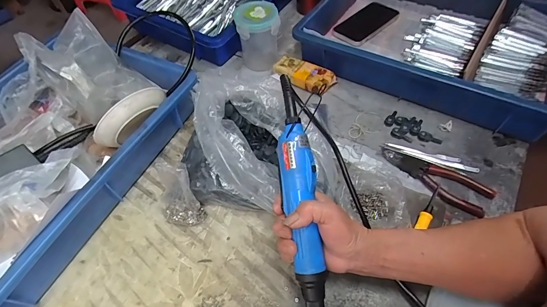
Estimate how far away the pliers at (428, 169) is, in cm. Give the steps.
Opposite edges: (386, 148), (488, 198)
Physical span across the line of sight ≈ 16.2 cm
Apparent span = √((488 - 386)² + (198 - 148)²) = 114 px
Focal length ≈ 300 px
Depth = focal length · physical span / apparent span = 300 · 16.2 / 114 = 42.6 cm
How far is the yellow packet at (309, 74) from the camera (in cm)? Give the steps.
Opposite edges: (274, 64), (332, 85)
Physical span across the line of sight ≈ 11.3 cm
Apparent span = √((332 - 274)² + (85 - 64)²) = 62 px
Depth = focal length · physical span / apparent span = 300 · 11.3 / 62 = 54.7 cm
